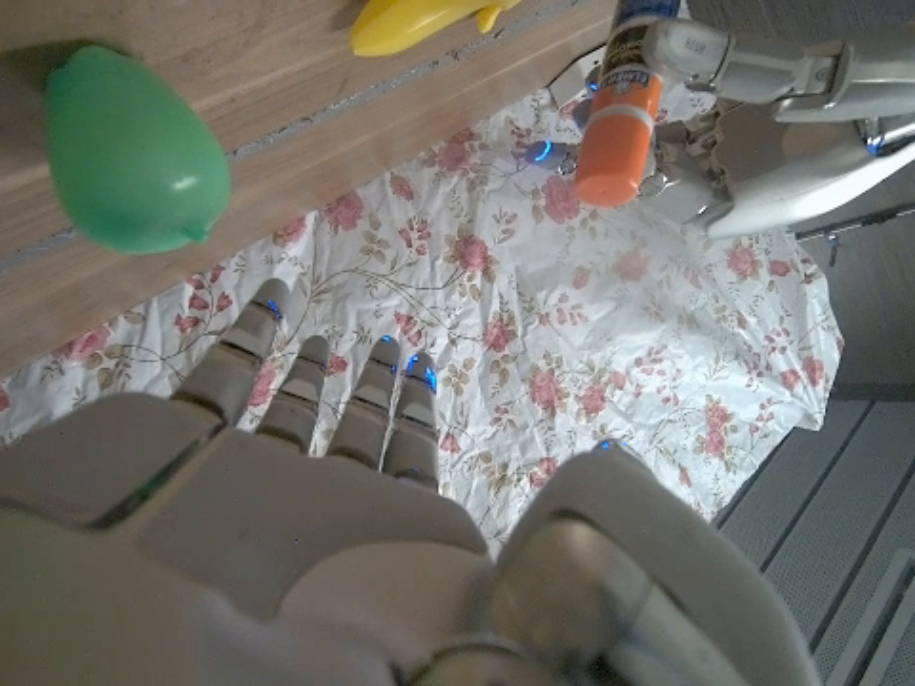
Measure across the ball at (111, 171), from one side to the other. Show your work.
Physical size ≈ 6.5 cm
Opposite edges: (68, 215), (182, 101)
Size in the image = √((182 - 68)² + (215 - 101)²) = 161 px
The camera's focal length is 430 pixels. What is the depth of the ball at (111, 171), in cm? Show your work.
Depth = focal length × physical size / size in the image = 430 × 6.5 / 161 = 17.4 cm
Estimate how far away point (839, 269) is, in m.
1.594
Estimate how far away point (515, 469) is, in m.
0.693
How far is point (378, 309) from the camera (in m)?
0.633
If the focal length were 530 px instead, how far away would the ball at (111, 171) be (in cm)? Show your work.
Depth = focal length × physical size / size in the image = 530 × 6.5 / 161 = 21.4 cm
